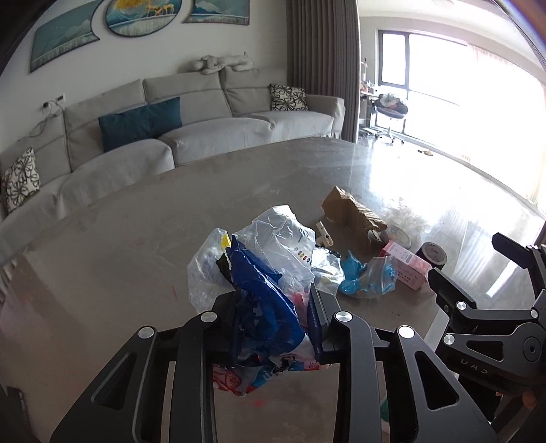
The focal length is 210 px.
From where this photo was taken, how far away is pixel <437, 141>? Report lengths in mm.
2616 millimetres
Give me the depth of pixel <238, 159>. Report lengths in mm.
612 millimetres
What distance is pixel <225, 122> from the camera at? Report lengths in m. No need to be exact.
1.35 metres
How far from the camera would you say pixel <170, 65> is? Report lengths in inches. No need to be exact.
52 inches
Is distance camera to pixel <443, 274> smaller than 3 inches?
no
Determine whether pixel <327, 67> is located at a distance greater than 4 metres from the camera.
no
